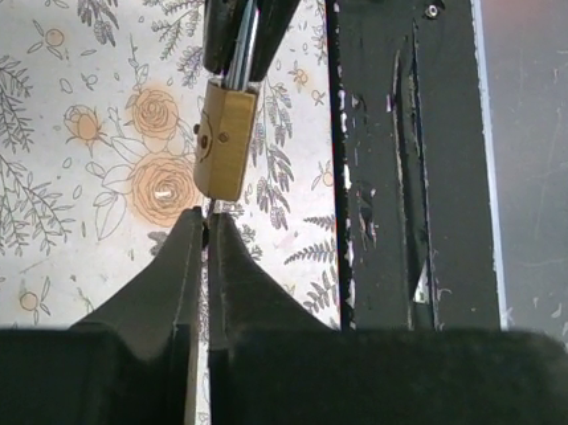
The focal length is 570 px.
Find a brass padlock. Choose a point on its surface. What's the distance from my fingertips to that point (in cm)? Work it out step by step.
Where the fingertips would meet: pixel (207, 221), depth ≈ 14.9 cm
Brass padlock: pixel (227, 123), depth ≈ 13.0 cm
Forward = object depth − fingertip depth = 13.0 − 14.9 = -1.9 cm
Right of the fingertips ≈ 0.5 cm
Down from the fingertips ≈ -2.4 cm
Distance = √(forward² + right² + down²) = √((-1.9)² + 0.5² + (-2.4)²) = 3.1 cm
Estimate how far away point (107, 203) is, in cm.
29.3
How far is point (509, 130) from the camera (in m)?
0.41
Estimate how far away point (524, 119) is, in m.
0.42
